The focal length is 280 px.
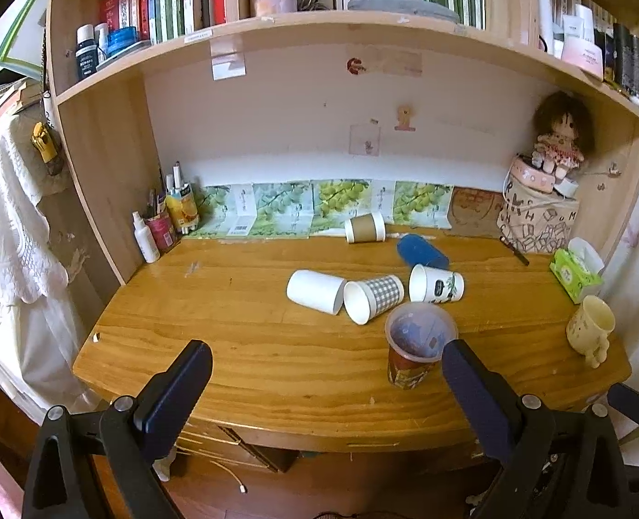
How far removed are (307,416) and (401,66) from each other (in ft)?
2.202

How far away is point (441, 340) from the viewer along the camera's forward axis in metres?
0.327

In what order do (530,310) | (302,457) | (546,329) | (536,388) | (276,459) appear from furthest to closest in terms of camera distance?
1. (302,457)
2. (276,459)
3. (530,310)
4. (546,329)
5. (536,388)

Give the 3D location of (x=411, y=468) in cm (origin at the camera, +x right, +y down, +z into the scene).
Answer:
(32.6, 75.2, 77.7)

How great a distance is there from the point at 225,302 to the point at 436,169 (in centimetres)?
56.6

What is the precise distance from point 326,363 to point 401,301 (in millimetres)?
183

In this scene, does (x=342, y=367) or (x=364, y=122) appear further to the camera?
(x=364, y=122)

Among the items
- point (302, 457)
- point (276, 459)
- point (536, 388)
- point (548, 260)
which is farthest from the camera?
point (302, 457)

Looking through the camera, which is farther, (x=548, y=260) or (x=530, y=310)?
(x=548, y=260)

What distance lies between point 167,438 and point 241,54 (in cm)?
67.4

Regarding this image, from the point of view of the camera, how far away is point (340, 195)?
27.53 inches

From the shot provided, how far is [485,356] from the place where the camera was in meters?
0.384

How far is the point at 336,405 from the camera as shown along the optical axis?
0.348 metres

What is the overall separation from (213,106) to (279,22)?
0.398 meters

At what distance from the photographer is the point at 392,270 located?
22.03 inches

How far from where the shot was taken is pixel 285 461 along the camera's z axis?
76.7 cm

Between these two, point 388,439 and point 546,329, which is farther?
point 546,329

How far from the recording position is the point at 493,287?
1.649ft

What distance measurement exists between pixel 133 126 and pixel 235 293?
0.484m

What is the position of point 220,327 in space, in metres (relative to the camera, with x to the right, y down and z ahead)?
(-0.172, 0.117, 0.460)

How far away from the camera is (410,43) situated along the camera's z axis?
399 mm

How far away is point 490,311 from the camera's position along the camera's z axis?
455mm

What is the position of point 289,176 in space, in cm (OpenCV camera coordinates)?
(-7.4, -20.5, 67.7)
